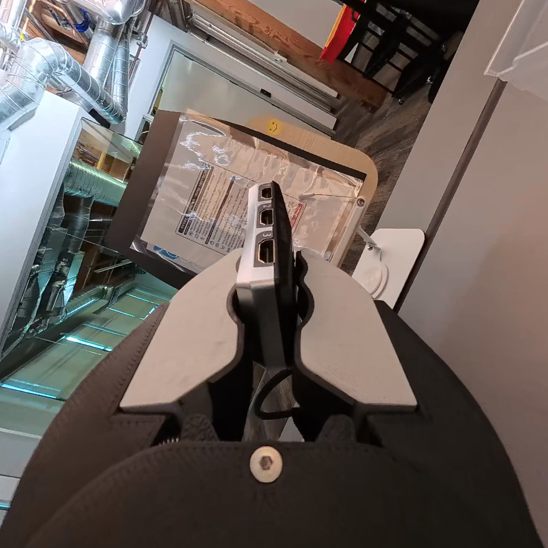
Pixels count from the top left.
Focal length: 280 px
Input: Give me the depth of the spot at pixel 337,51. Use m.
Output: 1.996 meters
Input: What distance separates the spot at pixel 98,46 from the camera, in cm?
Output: 270.3 centimeters
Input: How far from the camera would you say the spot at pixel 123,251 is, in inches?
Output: 20.8 inches
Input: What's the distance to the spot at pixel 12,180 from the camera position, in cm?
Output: 227.2 centimeters
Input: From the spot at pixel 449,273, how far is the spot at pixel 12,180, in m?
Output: 3.137 meters
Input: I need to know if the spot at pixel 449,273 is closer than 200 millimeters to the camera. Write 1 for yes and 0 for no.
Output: 0
